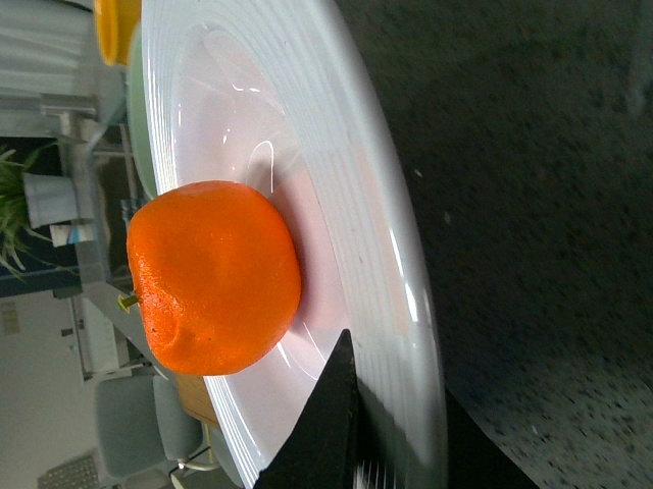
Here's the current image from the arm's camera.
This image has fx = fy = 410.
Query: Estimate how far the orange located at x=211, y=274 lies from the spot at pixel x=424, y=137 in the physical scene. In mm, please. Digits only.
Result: 105
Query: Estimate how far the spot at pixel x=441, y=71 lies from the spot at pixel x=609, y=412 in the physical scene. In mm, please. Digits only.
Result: 136
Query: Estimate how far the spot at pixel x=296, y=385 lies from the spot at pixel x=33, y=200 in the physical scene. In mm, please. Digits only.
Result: 1563
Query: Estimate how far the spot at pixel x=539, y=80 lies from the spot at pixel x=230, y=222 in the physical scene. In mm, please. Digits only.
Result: 112
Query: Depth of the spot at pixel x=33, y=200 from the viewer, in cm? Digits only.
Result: 136.8
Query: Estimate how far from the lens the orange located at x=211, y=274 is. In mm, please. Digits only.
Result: 128
